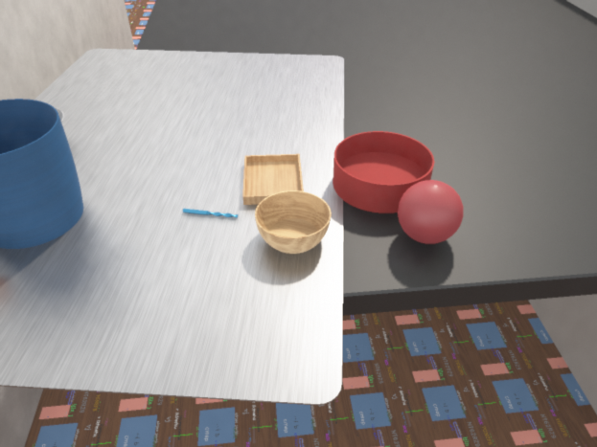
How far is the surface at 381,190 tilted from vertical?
about 0°
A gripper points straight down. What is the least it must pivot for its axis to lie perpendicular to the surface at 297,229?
about 0°
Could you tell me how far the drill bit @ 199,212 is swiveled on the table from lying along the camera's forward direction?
about 80°
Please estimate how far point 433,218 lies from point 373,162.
about 14.2 cm
